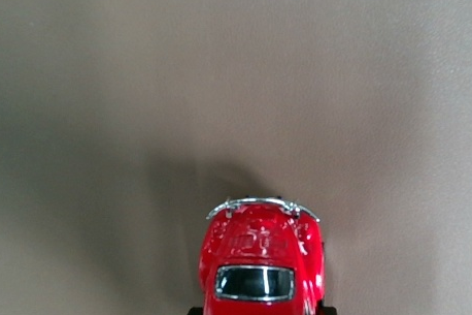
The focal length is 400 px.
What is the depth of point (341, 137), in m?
0.145
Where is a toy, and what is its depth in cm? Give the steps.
Location: (258, 276)
Edge pixels: (204, 309), (315, 309)
Apparent size = 315 - 204 = 111 px
Physical size ≈ 3.6 cm
Distance from the camera = focal length · physical size / apparent size = 400 · 3.6 / 111 = 13.0 cm
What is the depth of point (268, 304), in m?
0.122
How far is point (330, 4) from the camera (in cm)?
13.6
